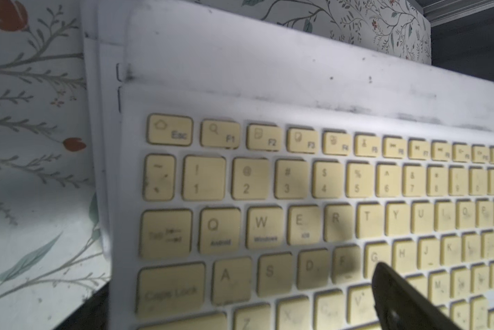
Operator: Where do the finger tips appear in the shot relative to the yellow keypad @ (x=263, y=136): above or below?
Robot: below
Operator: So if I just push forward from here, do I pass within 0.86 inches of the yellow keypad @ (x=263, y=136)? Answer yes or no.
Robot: no
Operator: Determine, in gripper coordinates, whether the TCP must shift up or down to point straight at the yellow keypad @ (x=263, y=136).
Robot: up
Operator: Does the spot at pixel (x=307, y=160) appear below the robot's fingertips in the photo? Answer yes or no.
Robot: no
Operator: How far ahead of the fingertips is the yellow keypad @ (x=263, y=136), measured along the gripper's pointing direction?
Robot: around 1.6 centimetres
